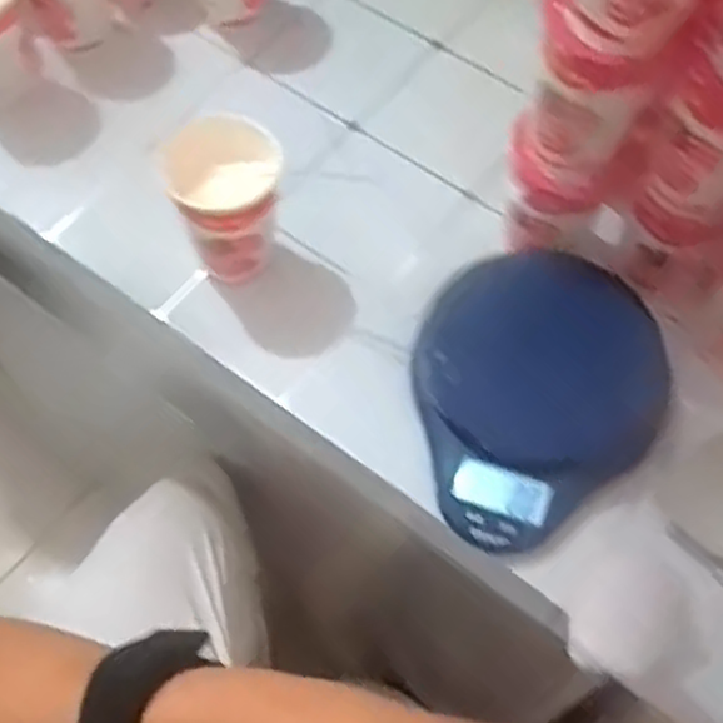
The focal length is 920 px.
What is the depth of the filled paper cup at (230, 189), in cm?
54.7
